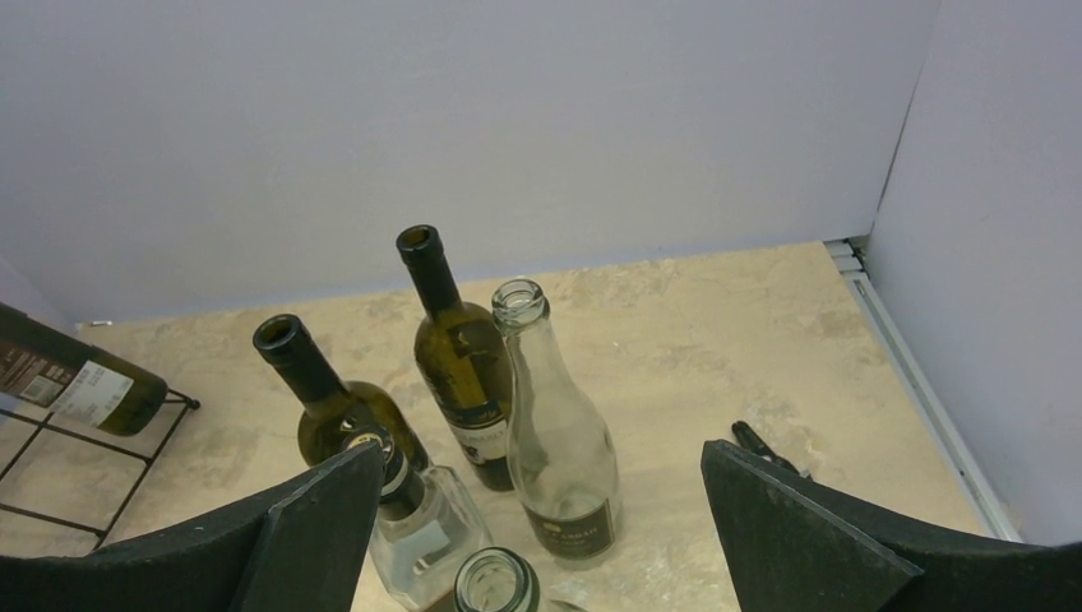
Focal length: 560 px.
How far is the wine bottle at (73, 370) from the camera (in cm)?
53.8
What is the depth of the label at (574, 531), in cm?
45.8
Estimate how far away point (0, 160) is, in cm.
66.6
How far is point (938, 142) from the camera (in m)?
0.568
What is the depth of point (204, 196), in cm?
70.1
